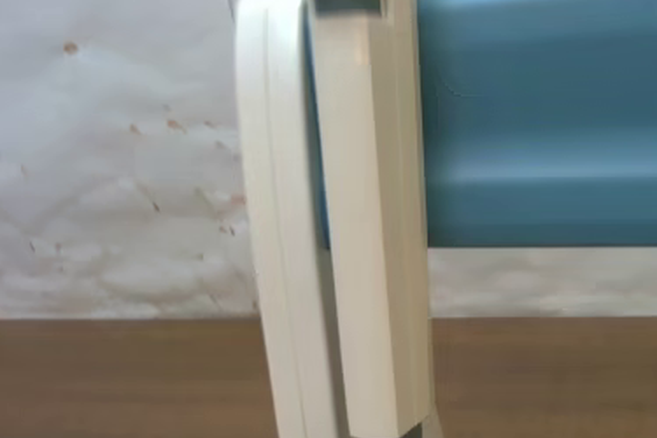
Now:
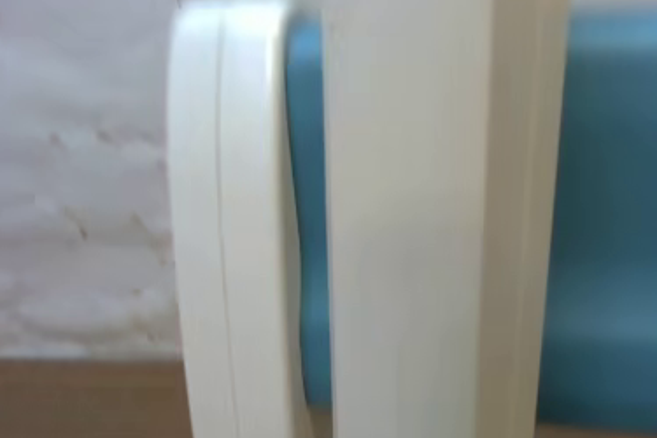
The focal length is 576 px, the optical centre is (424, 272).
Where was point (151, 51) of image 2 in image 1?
[210, 49]
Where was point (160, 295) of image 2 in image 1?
[219, 259]
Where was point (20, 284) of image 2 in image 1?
[105, 254]
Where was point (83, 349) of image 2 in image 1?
[157, 310]
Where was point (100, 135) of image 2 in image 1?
[170, 122]
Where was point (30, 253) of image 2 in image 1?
[114, 226]
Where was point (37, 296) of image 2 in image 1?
[120, 264]
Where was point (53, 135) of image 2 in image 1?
[132, 124]
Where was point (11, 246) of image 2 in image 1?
[98, 221]
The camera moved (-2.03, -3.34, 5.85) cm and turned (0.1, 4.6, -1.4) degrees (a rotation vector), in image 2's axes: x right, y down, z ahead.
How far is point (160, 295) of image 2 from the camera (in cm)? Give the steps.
In image 1: (219, 259)
Lens distortion: small
With the camera's turn undone = (219, 259) rotated by (-0.1, -4.6, 1.4) degrees = (166, 254)
Disparity in y = 254 - 295 = -41 px
Pixels from centre = 254 - 272 = -18 px
Depth = (focal length * move down - pixels from centre * move ahead) / disparity = (576 * (-3.34) - (-18) * 5.85) / (-41) = (-1923.84 - (-105.3)) / (-41) = -1818.54 / (-41) = 44.4 cm
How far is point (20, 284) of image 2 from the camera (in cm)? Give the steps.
In image 1: (105, 254)
Lens distortion: small
With the camera's turn undone = (105, 254) rotated by (-0.1, -4.6, 1.4) degrees = (42, 245)
Disparity in y = 245 - 284 = -39 px
Pixels from centre = 245 - 272 = -27 px
Depth = (focal length * move down - pixels from centre * move ahead) / disparity = (576 * (-3.34) - (-27) * 5.85) / (-39) = (-1923.84 - (-157.95)) / (-39) = -1765.89 / (-39) = 45.3 cm
